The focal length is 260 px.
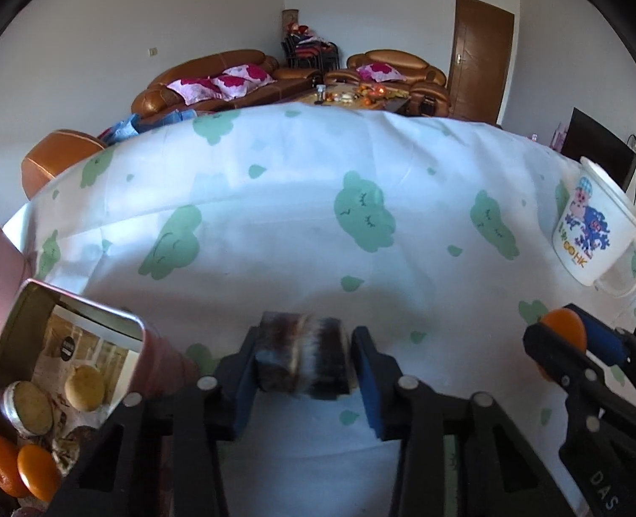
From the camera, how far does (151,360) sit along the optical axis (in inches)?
3.09

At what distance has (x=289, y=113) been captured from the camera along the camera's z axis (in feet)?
0.627

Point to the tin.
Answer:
(4, 360)

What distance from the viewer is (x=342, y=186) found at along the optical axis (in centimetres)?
19.7

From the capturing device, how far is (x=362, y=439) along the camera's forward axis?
0.095 m

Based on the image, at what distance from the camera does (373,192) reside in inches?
7.83

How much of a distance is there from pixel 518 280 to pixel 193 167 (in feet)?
0.898

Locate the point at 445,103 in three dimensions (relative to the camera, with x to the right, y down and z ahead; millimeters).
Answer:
(1479, -1793, 2322)

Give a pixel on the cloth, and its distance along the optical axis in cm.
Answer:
(316, 191), 19.6 cm

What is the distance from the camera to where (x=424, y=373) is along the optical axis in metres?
0.116

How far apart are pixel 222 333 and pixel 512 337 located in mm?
178

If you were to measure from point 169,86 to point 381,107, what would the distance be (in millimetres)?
1827

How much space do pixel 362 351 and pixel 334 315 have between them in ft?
0.148

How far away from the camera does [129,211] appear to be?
177mm

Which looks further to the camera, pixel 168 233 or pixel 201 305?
pixel 168 233

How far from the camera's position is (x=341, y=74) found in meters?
2.605

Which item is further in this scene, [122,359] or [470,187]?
[470,187]

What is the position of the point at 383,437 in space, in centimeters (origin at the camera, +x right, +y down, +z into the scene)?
(2.0, 5.4, 6.3)

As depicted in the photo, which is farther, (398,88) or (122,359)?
(398,88)
